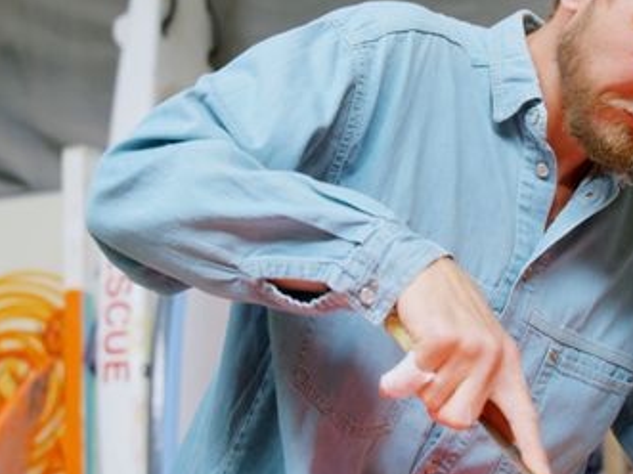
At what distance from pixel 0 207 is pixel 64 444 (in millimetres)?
913

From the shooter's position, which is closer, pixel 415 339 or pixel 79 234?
pixel 415 339

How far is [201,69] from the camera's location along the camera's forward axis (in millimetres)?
3706

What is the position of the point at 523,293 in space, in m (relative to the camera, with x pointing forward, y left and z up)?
(1.11, -0.18, -0.05)

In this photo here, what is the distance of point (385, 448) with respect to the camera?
42.7 inches

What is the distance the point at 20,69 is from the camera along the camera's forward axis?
4.28m

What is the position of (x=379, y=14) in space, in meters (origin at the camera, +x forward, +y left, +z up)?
(1.08, -0.05, 0.19)

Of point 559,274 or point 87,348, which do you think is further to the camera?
point 87,348

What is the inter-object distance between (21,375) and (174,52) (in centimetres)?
118

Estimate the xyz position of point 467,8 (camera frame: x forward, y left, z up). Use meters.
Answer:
(3.60, -0.43, 0.65)

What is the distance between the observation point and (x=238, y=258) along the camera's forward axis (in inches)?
35.6

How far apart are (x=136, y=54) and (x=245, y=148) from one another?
253 cm

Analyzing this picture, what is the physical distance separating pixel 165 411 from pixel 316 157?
7.07 ft

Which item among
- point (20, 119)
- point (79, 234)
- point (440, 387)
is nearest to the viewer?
point (440, 387)

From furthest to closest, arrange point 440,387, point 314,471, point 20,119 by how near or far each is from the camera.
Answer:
point 20,119 → point 314,471 → point 440,387

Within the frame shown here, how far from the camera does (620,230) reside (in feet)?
3.92

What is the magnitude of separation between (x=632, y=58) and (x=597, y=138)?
77mm

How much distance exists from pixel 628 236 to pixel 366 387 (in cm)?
32

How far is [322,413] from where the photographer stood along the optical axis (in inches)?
41.8

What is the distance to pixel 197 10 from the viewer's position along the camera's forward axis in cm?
376

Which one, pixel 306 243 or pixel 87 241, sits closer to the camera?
pixel 306 243

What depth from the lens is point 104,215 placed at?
0.95 m

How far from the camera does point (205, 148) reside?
93 cm
